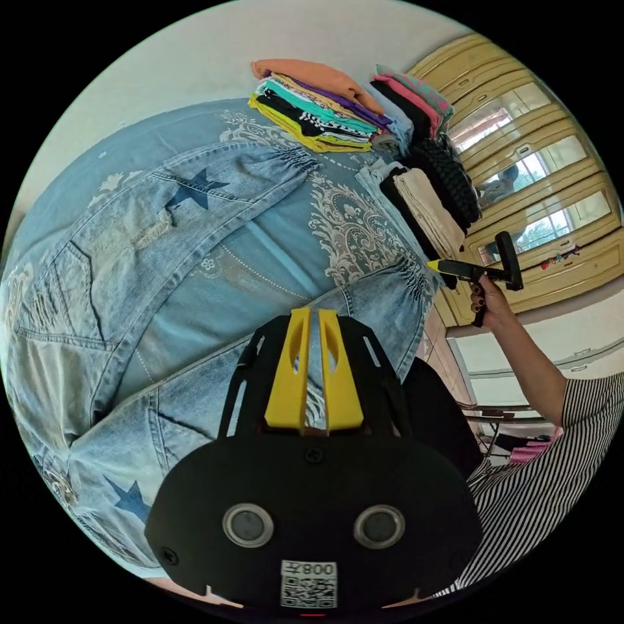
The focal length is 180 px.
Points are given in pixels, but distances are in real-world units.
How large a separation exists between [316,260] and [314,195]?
17.6cm

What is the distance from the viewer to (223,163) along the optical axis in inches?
11.24

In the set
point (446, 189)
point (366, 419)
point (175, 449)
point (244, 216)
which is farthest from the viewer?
point (446, 189)

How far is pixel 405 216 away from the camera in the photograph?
17.63 inches

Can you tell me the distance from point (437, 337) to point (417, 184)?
1.568m

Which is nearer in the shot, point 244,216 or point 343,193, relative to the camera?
point 244,216

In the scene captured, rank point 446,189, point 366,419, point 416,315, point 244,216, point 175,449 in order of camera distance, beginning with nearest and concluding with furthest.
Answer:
point 366,419 < point 175,449 < point 244,216 < point 416,315 < point 446,189

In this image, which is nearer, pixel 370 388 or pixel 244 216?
pixel 370 388

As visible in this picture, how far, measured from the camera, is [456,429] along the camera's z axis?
0.999 feet

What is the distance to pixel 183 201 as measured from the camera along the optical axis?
24.4cm

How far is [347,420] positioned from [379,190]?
1.892ft

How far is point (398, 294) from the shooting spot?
0.386 metres

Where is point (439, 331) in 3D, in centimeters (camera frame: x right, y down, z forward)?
(129.3, 14.1, 161.4)

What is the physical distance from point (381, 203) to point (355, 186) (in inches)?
3.67

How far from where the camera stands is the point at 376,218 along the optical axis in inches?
17.56

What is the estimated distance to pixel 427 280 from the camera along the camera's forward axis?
0.493 metres

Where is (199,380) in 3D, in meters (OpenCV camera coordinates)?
(-0.159, 0.088, 0.215)

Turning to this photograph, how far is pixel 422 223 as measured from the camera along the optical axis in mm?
431

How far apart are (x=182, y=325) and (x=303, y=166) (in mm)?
432

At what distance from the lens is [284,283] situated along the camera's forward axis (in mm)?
296

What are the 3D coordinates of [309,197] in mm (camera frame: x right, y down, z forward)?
(-10, -268, 357)

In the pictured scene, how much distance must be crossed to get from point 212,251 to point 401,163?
818 millimetres

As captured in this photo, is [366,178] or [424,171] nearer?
[366,178]
